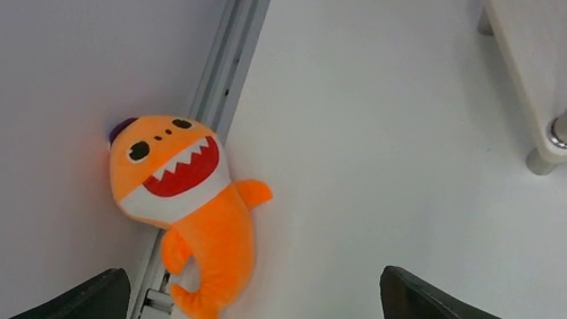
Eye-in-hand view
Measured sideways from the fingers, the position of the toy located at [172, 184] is 74 millimeters left.
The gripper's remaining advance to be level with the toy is 204 millimeters.
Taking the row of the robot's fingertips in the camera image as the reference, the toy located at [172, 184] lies above it.
